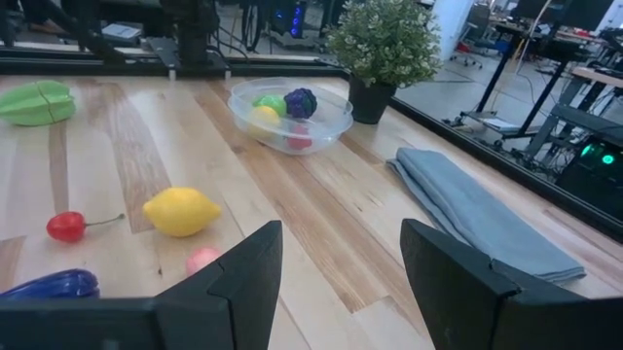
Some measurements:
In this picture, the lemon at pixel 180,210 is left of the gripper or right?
left

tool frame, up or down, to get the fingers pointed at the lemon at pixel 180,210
down

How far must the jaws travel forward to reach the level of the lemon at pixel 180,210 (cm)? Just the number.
13.8

